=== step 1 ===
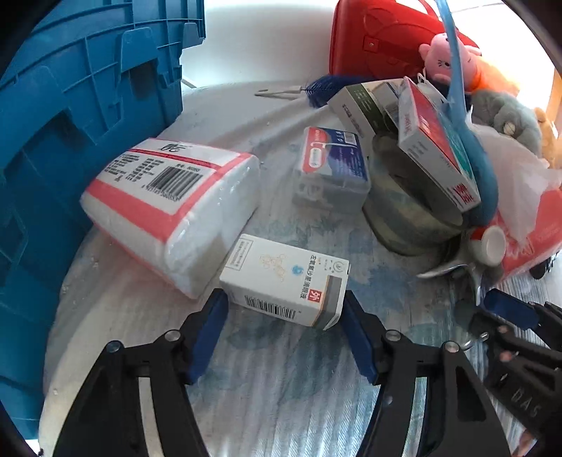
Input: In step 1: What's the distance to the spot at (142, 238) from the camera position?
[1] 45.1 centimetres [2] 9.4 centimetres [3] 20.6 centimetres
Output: 2
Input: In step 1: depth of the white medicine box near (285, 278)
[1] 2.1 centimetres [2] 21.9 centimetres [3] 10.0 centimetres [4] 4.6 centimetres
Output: 3
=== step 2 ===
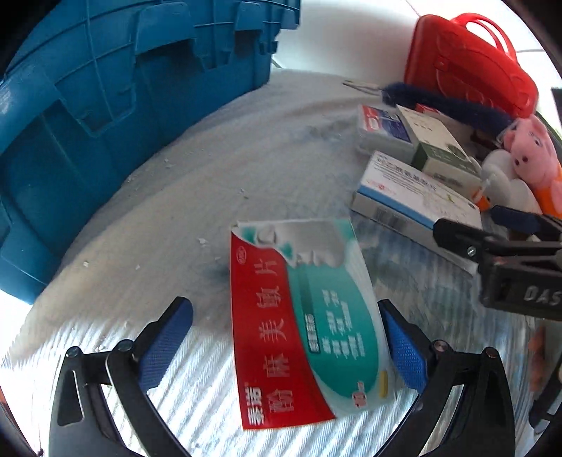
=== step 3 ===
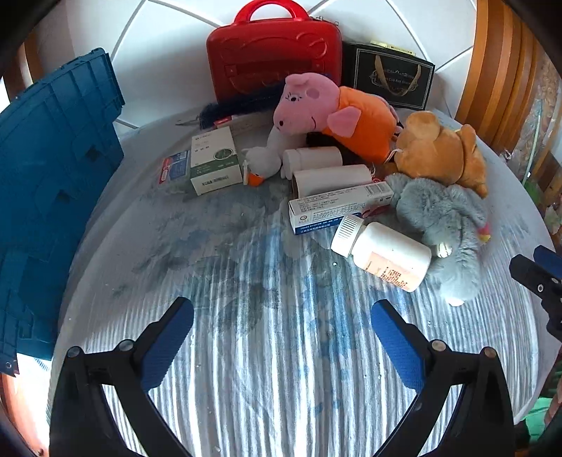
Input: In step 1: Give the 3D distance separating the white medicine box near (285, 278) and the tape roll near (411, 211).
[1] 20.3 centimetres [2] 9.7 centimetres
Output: 2
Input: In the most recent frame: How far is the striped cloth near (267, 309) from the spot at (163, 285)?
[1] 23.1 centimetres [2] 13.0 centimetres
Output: 2
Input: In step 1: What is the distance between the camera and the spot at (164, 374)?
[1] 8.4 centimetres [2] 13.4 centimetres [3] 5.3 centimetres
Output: 3
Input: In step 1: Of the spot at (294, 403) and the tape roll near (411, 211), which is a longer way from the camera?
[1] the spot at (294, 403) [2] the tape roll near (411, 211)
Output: 2
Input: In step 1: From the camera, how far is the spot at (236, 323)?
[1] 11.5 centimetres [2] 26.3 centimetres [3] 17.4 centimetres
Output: 1
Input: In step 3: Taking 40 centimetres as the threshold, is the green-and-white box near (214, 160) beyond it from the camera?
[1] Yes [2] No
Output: 2
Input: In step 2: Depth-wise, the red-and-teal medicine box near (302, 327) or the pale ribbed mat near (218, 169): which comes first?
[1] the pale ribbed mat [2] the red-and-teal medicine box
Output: 2
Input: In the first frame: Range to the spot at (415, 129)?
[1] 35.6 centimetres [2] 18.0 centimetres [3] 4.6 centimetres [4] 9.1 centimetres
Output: 4
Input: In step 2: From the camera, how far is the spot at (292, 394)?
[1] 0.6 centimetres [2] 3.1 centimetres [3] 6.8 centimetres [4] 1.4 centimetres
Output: 3
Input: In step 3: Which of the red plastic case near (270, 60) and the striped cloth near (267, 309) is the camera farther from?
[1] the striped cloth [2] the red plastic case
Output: 2
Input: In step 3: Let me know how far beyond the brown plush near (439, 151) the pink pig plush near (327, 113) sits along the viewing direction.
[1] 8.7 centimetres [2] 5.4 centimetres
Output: 2
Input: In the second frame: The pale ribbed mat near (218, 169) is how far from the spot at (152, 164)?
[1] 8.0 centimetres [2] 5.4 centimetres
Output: 1
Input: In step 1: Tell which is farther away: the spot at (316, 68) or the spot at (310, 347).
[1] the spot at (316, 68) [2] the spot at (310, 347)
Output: 1
